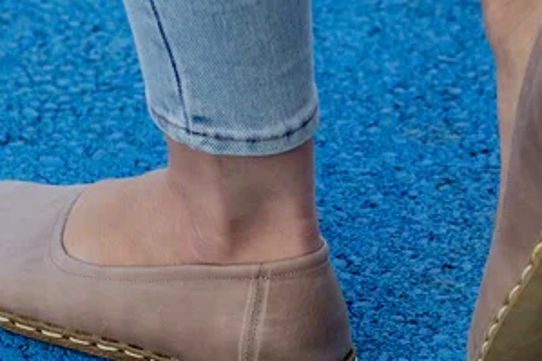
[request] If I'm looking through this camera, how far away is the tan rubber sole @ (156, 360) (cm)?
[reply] Approx. 131.2 centimeters
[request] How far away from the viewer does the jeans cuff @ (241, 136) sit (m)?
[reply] Approx. 1.205 meters
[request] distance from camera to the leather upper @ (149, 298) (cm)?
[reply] Approx. 130.1 centimeters
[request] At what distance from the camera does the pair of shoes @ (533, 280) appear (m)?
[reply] Approx. 1.130 meters
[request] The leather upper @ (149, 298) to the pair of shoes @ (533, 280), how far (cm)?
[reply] Approx. 27.7 centimeters
